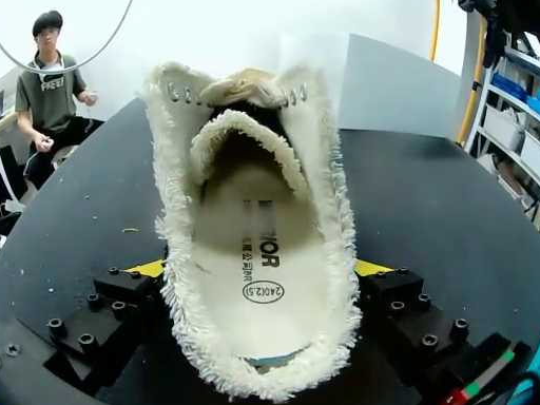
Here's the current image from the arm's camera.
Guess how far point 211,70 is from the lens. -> 1.22 metres.
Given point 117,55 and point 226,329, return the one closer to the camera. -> Point 226,329.
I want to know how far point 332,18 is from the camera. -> 1.05 metres.
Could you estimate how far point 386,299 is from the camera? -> 0.07 metres.
